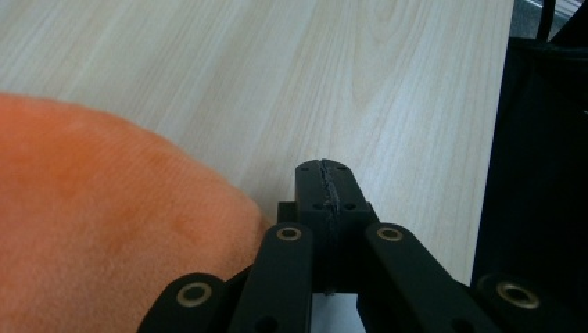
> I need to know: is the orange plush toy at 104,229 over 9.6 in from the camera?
no
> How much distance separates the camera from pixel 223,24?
5.6 in
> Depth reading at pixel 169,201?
4.4 in
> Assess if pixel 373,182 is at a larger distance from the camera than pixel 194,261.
yes
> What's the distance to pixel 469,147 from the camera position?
5.7 in
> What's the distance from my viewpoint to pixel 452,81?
6.1 in
